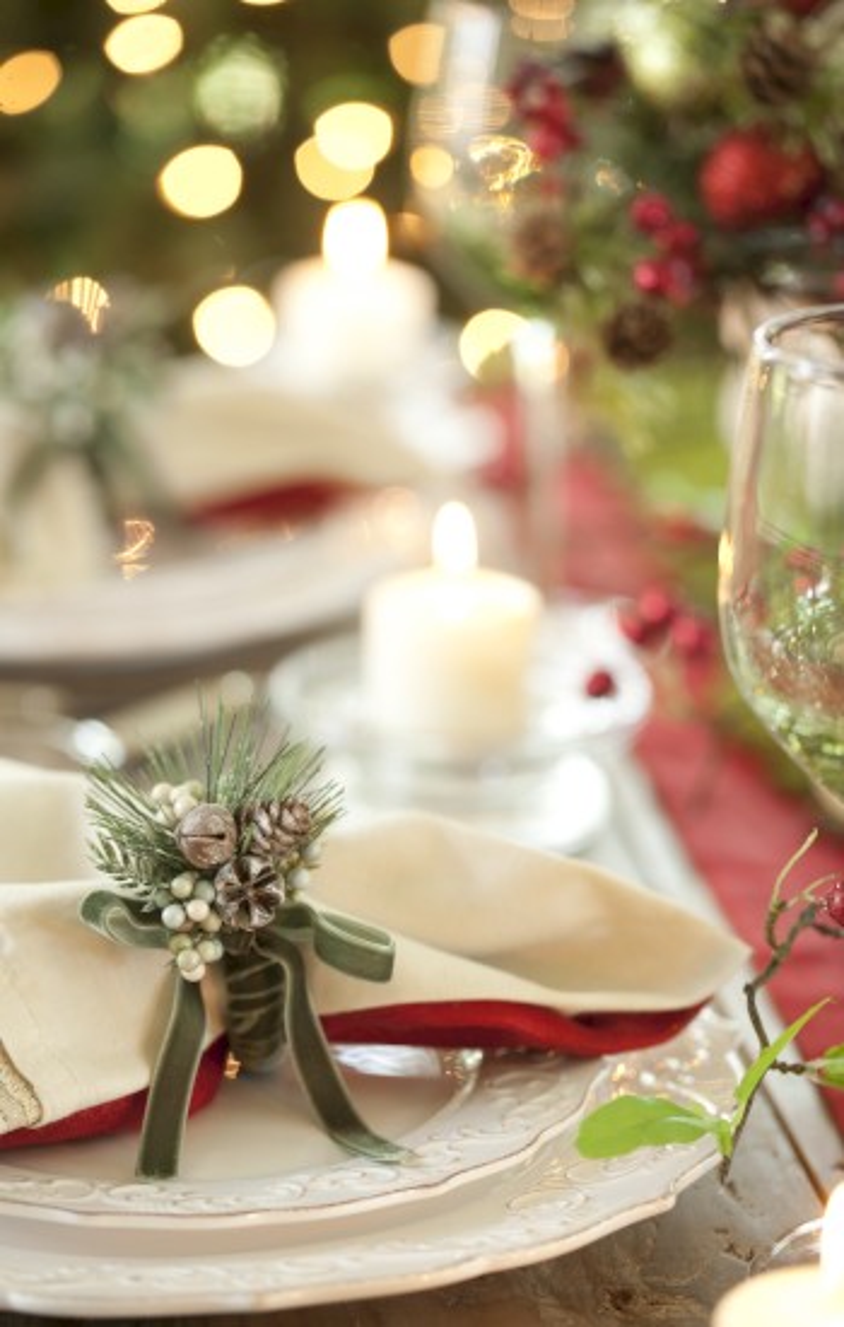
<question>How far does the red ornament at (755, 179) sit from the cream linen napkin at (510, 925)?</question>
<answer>37.7 cm.</answer>
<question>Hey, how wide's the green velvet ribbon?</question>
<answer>9.1 cm.</answer>
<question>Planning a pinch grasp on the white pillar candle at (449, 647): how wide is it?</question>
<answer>7.1 cm.</answer>
